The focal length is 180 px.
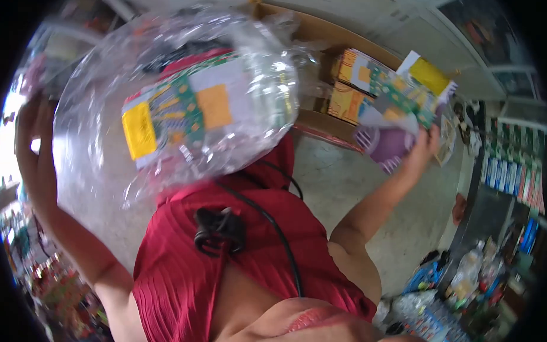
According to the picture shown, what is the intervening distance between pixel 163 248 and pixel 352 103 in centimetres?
78.6

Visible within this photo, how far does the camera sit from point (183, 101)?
25.9cm

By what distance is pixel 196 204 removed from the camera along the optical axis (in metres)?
0.21

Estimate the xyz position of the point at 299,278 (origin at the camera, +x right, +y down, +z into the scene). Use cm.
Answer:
(2.4, 10.2, 15.1)

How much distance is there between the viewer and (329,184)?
2.861ft

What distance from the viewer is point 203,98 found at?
25.8 centimetres

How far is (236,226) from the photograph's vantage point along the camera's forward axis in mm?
169

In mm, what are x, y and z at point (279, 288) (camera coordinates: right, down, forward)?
(6, 109, 144)

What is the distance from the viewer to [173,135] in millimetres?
273

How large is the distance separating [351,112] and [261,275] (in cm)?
73.0

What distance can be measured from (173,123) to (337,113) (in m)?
0.62

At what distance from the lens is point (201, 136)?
276 millimetres

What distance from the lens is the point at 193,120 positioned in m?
0.27

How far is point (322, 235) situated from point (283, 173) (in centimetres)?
27.1

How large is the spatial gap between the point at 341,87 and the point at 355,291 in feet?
2.38

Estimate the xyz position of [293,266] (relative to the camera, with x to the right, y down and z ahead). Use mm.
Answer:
(19, 92, 160)

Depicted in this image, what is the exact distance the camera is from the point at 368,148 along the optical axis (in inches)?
15.13
